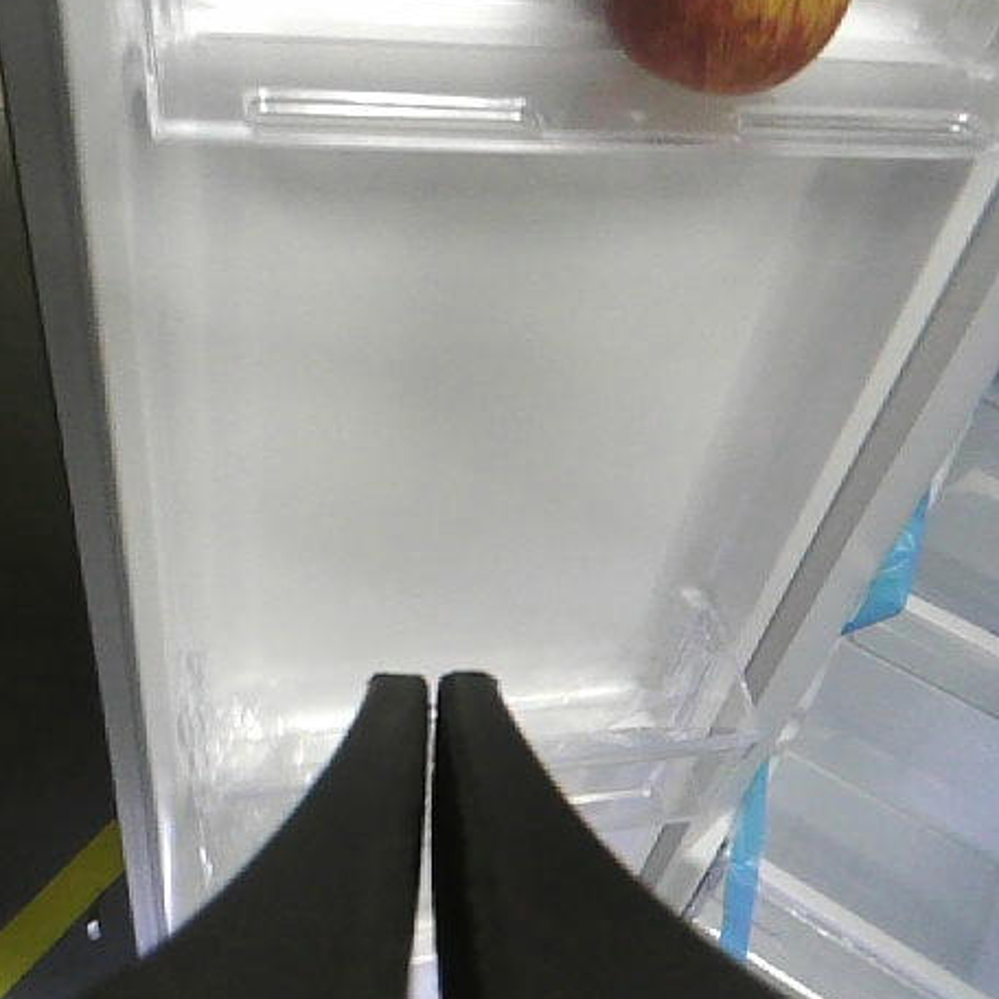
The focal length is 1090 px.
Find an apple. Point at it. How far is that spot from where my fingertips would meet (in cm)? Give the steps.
Where the fingertips would meet: at (429, 748), depth ≈ 12.0 cm
Apple: at (708, 40), depth ≈ 30.9 cm
Forward = object depth - fingertip depth = 30.9 - 12.0 = 18.9 cm
Right of the fingertips ≈ 7.9 cm
Down from the fingertips ≈ -15.3 cm
Distance = √(forward² + right² + down²) = √(18.9² + 7.9² + (-15.3)²) = 25.6 cm
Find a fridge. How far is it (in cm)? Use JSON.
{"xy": [478, 347], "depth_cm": 44.8}
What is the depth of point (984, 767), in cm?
106.9
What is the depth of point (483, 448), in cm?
48.6
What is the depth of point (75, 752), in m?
1.276
